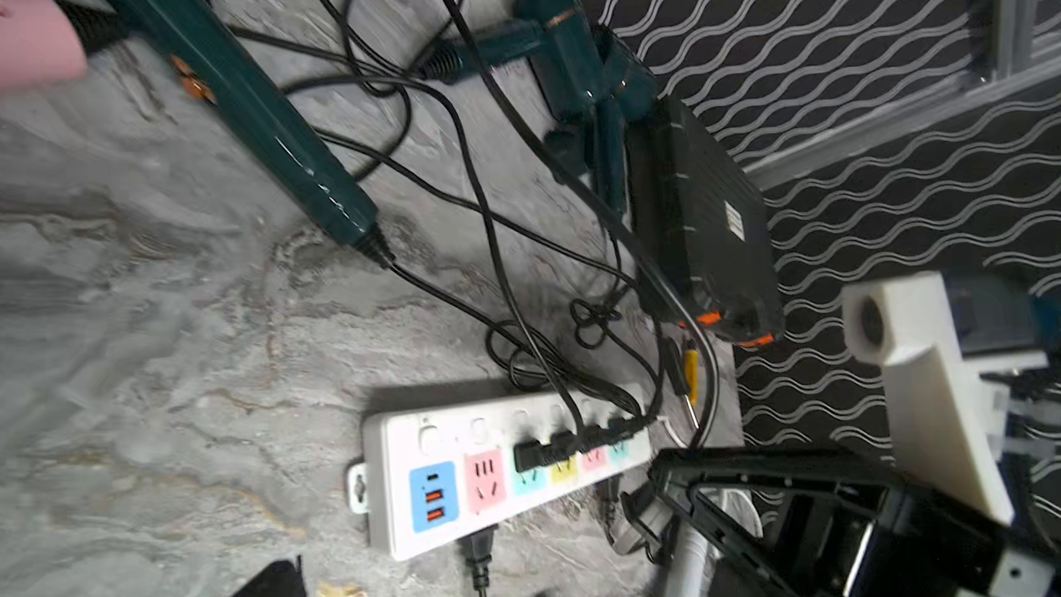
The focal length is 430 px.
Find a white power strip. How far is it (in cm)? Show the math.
Location: (436, 484)
Edge pixels: (473, 403), (516, 514)
Size in the image = √((516 − 473)² + (514 − 403)²) = 119 px
Physical size ≈ 8.0 cm
Distance = focal length × physical size / size in the image = 430 × 8.0 / 119 = 28.9 cm
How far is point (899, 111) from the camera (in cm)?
67.9
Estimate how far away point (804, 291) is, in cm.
74.6
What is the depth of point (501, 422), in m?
0.309
